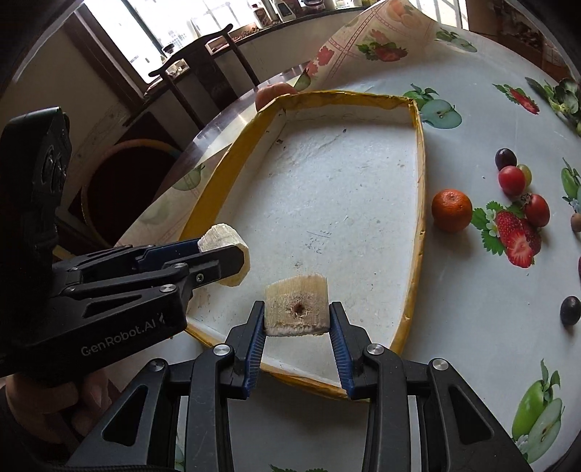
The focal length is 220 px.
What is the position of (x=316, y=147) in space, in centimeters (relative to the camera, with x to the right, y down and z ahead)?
(2.4, -12.1, 24.5)

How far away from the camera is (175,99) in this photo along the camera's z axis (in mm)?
791

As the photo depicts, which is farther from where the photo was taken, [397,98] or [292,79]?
[292,79]

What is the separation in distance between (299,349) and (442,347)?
0.342ft

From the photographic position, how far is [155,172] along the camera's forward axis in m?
1.014

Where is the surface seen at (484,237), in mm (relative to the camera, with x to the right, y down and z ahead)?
(161, -10, 142)

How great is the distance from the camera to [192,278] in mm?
108

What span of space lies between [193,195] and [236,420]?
0.864ft

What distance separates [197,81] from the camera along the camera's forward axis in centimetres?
77.5

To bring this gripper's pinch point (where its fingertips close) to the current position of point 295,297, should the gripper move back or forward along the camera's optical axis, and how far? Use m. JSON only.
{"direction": "back", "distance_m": 0.029}

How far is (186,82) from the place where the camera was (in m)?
0.756

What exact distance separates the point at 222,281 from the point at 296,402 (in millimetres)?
105

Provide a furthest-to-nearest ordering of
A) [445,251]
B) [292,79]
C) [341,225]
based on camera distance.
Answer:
[292,79] > [341,225] > [445,251]

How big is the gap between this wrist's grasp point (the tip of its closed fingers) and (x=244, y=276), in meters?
0.053

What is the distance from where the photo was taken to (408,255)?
157 mm

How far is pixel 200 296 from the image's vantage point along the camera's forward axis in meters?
0.202

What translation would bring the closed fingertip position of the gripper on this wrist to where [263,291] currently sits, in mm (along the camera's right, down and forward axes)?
(-29, -2, 55)

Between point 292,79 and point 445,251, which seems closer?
point 445,251

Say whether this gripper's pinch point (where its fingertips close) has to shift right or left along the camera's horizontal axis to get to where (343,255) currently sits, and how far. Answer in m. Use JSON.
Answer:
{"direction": "right", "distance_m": 0.037}

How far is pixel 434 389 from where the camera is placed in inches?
2.03

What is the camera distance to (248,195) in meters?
0.243

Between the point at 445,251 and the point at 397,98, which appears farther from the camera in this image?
the point at 397,98

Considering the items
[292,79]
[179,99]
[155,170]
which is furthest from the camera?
[155,170]

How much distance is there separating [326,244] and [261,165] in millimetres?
141

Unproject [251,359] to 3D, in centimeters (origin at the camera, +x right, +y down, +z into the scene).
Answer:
(-1.7, 4.2, 7.7)

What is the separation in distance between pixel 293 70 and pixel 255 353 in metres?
0.715

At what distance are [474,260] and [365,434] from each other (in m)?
0.155
